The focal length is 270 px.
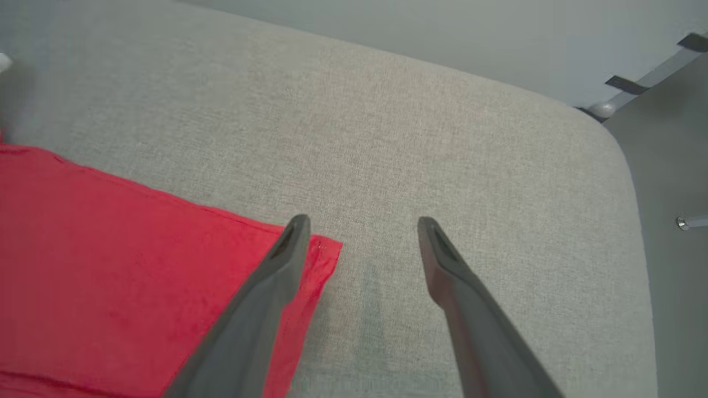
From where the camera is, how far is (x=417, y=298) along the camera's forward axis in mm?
197

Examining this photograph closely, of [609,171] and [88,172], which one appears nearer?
[88,172]

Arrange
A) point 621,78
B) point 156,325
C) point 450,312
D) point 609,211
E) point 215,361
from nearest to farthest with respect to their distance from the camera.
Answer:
1. point 215,361
2. point 450,312
3. point 156,325
4. point 609,211
5. point 621,78

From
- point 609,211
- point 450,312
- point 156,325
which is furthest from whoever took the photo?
point 609,211

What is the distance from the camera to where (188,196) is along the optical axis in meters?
0.198

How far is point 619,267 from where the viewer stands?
23.6 centimetres

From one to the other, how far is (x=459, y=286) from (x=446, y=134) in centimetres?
20.4

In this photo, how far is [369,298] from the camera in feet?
0.633

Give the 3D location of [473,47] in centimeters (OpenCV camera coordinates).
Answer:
(19.1, -24.0, 42.6)

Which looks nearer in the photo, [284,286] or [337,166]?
[284,286]

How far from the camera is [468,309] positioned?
70 mm

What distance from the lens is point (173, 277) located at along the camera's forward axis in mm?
178

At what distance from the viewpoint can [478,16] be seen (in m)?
0.381

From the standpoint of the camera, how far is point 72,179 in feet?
0.627

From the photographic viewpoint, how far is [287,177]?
0.702 ft

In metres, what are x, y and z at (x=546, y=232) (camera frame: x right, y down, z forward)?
(0.168, 0.030, 0.232)

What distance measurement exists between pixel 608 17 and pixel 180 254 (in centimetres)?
55.5

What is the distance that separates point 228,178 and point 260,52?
0.459 ft

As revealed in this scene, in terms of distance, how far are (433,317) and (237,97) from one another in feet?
0.785

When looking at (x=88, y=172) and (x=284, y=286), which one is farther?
(x=88, y=172)

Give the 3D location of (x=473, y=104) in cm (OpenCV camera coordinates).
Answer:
(12.2, -9.5, 27.4)

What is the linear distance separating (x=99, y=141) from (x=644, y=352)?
47.7 cm

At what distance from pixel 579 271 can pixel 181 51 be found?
1.337ft
